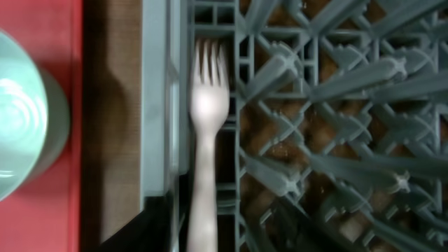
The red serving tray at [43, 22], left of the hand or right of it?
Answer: Left.
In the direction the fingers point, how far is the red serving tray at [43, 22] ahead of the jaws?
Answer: Around 125 millimeters.
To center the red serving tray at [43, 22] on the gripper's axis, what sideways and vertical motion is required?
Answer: 144 millimeters left, 72 millimeters up.
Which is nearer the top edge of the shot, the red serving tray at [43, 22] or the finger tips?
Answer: The red serving tray at [43, 22].
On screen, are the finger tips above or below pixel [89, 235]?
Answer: Above.
